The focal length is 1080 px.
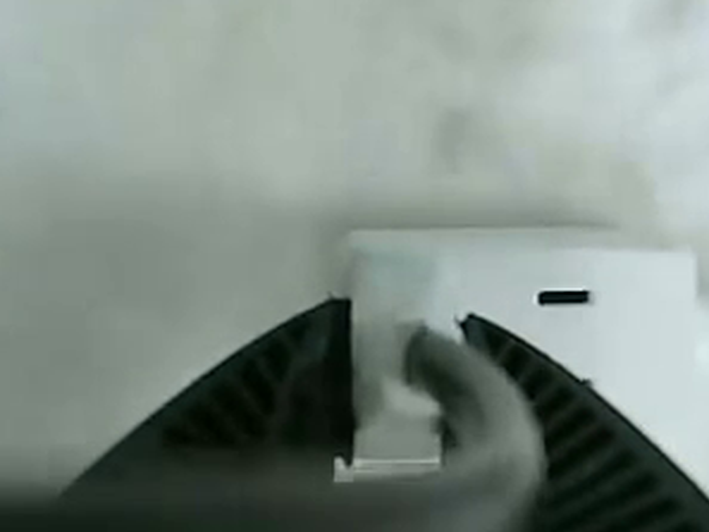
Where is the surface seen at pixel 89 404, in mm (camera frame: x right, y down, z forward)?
(-39, 20, 163)

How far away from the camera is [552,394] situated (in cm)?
11.7

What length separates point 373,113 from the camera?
0.16m

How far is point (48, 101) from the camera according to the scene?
0.524ft

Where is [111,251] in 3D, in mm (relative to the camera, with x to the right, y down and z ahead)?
(-36, -2, 161)

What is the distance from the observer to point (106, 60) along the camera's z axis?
0.523 ft

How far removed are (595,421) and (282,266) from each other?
0.205 feet

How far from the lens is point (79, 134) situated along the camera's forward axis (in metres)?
0.16

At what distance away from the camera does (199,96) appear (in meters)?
0.16

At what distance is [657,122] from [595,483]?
75 millimetres

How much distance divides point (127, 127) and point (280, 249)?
0.03m

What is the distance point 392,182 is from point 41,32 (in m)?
0.06

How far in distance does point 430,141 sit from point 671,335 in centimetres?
4.5

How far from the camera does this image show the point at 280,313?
162 mm

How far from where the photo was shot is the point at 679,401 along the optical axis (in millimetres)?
153

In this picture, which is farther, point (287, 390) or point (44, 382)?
point (44, 382)

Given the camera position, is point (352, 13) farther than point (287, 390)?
Yes

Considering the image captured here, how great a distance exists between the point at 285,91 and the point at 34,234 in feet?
0.14

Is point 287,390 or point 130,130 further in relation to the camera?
point 130,130

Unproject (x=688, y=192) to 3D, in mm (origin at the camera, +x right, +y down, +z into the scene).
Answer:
(51, -11, 161)

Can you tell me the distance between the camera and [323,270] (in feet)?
0.53
